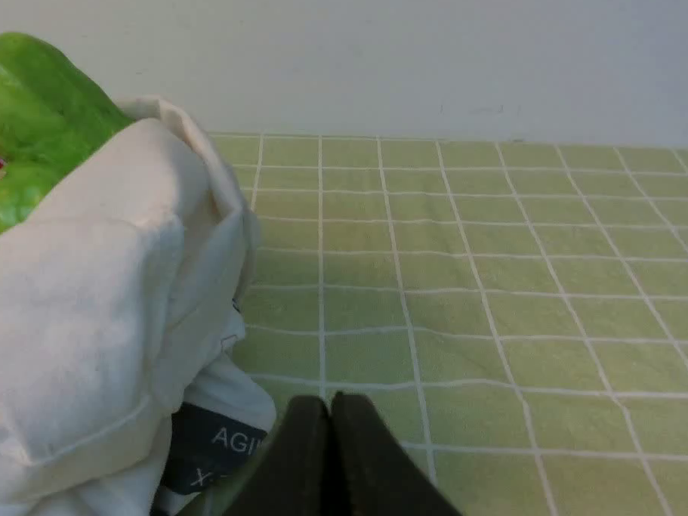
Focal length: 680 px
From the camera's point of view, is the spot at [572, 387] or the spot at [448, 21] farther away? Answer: The spot at [448, 21].
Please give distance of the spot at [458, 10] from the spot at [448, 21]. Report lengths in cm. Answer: 1.0 centimeters.
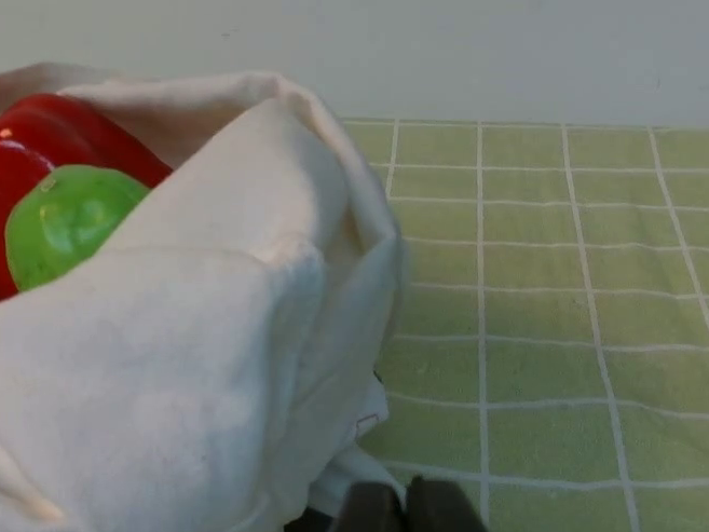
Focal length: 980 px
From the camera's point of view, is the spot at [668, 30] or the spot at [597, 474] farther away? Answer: The spot at [668, 30].
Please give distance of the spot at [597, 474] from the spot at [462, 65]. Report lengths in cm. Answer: 27.3 centimeters.
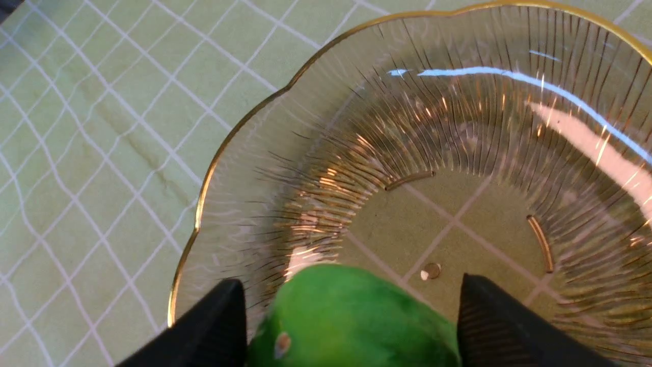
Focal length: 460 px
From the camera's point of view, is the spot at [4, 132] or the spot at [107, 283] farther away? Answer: The spot at [4, 132].
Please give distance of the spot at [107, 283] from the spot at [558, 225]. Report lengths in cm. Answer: 22.2 centimeters.
